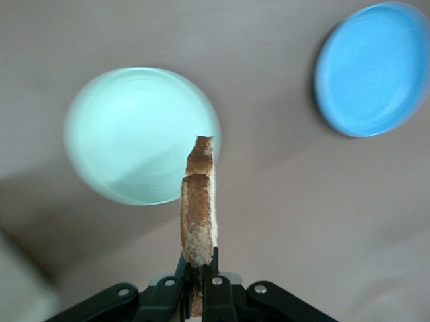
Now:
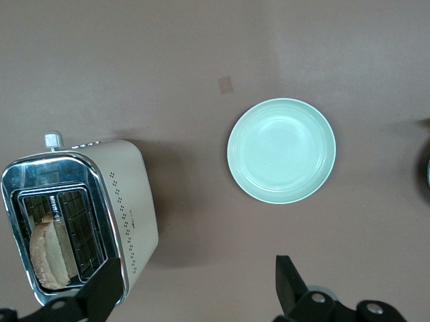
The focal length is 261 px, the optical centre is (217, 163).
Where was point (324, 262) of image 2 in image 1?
[252, 236]
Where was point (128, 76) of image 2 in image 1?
out of view
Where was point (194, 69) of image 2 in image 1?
out of view
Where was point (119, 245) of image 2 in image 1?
out of view
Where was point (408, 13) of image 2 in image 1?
out of view
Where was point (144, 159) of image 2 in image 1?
out of view
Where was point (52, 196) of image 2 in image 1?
out of view
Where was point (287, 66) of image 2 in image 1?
[109, 25]
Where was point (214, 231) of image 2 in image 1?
[116, 255]
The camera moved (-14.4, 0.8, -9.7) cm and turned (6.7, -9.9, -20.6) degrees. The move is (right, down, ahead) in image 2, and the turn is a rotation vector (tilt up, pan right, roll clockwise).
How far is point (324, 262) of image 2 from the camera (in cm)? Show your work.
In image 1: (252, 236)
Lens distortion: small
With the camera's turn undone = (252, 236) rotated by (-6.7, 9.9, 20.6) degrees = (265, 289)
Disparity in x = 265 - 324 = -59 px
Pixels from centre = 265 - 217 = 48 px
Depth = (focal length · move right - pixels from centre · move ahead) / disparity = (261 · (-14.4) - 48 · (-9.7)) / (-59) = (-3758.4 - (-465.6)) / (-59) = -3292.8 / (-59) = 55.8 cm
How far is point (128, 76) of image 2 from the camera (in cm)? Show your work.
In image 1: out of view, so can't triangulate
Depth by eye ≈ 49.6 cm
